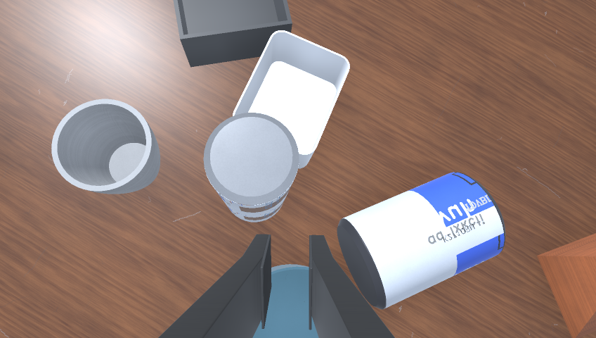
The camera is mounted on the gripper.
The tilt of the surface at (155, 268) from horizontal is 0 deg.
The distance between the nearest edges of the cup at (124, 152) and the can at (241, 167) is 4.8 centimeters.
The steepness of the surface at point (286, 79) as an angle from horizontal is 0 deg.
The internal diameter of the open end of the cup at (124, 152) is 5.9 centimeters.
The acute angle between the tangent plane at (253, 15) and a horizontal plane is 0 deg.
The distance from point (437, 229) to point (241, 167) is 15.2 centimeters.
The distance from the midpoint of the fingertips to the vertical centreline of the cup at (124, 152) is 14.3 centimeters.
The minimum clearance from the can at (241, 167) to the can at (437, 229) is 4.8 centimeters.
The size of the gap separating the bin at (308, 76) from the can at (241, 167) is 0.8 centimeters.
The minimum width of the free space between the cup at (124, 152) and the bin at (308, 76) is 5.9 centimeters.
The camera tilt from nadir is 13 deg.
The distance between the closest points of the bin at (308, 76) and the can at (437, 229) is 5.6 centimeters.
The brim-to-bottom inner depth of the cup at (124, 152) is 6.5 centimeters.
